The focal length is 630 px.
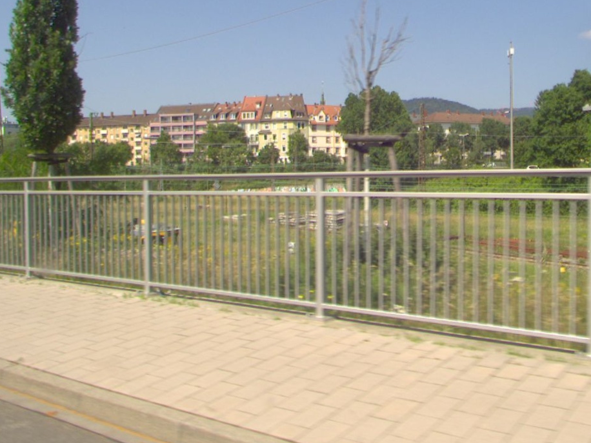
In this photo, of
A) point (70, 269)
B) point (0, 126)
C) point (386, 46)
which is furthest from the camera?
point (0, 126)

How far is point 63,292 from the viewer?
7830 millimetres

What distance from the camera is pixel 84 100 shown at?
1218cm

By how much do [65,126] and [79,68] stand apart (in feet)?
3.75

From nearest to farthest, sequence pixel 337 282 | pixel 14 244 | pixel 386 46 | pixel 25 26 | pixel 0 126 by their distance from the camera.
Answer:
pixel 337 282 < pixel 386 46 < pixel 14 244 < pixel 25 26 < pixel 0 126

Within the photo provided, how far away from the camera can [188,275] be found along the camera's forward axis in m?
8.39

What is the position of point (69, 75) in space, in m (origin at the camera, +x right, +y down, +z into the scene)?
(-4.10, -2.59, 11.99)

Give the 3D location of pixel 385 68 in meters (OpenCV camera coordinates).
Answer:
(1.13, -1.83, 7.69)

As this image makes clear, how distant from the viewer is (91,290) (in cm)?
782

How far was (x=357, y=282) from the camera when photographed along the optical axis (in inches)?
267

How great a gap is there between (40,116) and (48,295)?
5112 mm

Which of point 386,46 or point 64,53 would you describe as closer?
point 386,46

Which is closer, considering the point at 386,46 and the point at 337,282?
the point at 337,282

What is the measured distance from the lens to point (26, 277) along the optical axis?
8.85m

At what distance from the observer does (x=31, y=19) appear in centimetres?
1171

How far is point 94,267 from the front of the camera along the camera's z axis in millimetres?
9660

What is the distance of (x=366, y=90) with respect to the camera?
25.0ft

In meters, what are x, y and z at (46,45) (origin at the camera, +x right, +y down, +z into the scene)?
(-4.55, -3.14, 12.07)

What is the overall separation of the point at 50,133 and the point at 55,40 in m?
1.59

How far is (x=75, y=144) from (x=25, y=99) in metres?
1.98

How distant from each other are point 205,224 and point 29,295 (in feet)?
8.03

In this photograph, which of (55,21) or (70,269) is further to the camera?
(55,21)

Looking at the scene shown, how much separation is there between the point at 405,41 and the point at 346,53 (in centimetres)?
76
